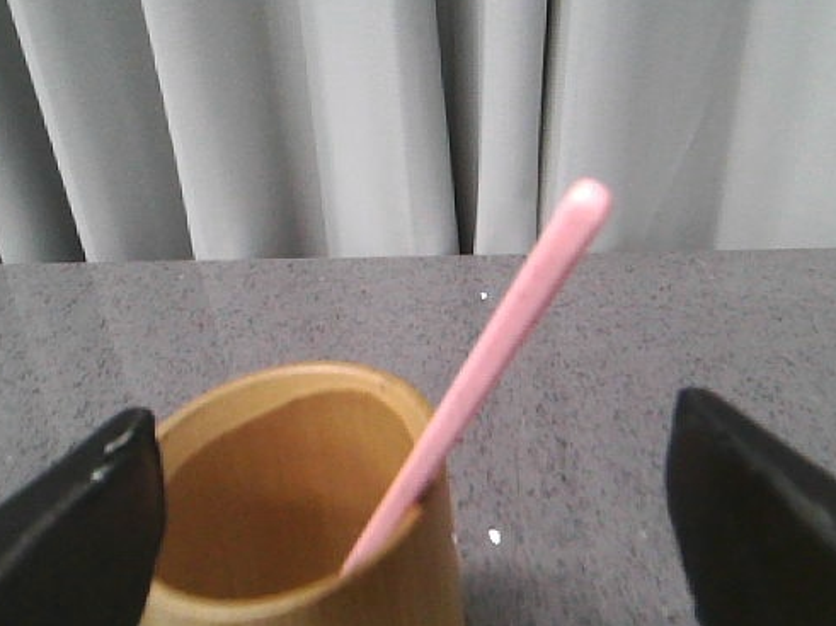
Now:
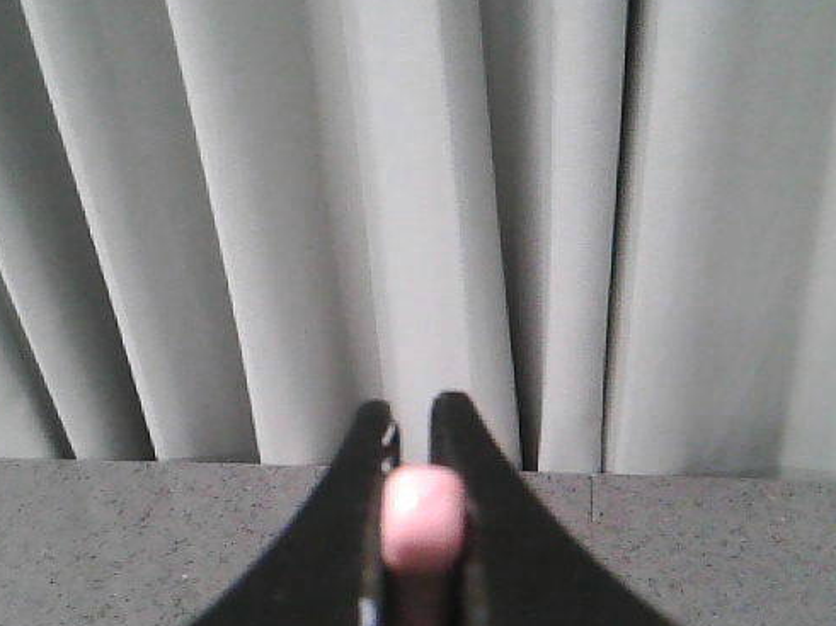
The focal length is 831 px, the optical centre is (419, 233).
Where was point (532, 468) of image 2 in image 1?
[468, 252]
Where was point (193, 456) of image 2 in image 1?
[124, 258]
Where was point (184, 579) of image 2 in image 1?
[110, 347]
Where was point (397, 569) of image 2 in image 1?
on the gripper
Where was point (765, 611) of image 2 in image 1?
[689, 344]
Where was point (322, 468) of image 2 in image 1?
[259, 260]
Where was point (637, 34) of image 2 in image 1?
out of view
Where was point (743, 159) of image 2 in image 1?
out of view
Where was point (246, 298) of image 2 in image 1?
[170, 67]
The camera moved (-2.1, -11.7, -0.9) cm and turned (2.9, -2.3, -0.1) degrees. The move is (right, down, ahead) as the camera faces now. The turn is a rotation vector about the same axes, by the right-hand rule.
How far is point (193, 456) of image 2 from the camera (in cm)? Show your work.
Match in image 1: (124, 258)
Lens distortion: small
Corrected for the turn = (124, 258) rotated by (-2.9, 2.3, 0.1) degrees = (160, 299)
Disparity in y = 299 - 456 = -157 px
Pixels from centre = 299 - 233 = 66 px
Depth = (focal length * move down - pixels from centre * move ahead) / disparity = (831 * (-11.7) - 66 * (-0.9)) / (-157) = (-9722.7 - (-59.4)) / (-157) = -9663.3 / (-157) = 61.5 cm
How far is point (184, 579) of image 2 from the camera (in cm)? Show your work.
Match in image 1: (110, 347)
Lens distortion: small
Corrected for the turn = (110, 347) rotated by (-2.9, 2.3, 0.1) degrees = (145, 388)
Disparity in y = 388 - 579 = -191 px
Pixels from centre = 388 - 233 = 155 px
Depth = (focal length * move down - pixels from centre * move ahead) / disparity = (831 * (-11.7) - 155 * (-0.9)) / (-191) = (-9722.7 - (-139.5)) / (-191) = -9583.2 / (-191) = 50.2 cm
